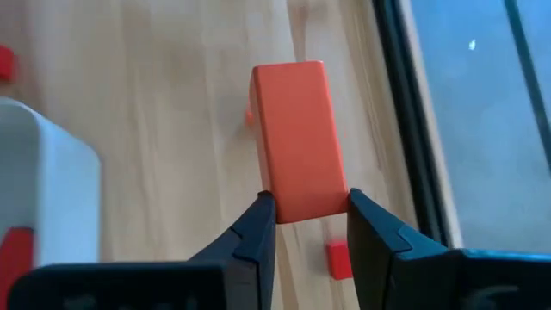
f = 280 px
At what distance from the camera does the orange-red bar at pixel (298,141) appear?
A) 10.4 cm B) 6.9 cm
A)
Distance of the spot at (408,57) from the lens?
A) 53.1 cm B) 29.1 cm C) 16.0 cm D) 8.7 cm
B)
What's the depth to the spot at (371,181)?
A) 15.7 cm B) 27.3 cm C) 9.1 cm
B)
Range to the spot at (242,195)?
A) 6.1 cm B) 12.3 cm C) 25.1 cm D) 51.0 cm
C)
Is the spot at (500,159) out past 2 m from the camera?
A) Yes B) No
B)
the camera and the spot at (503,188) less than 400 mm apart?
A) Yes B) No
B)
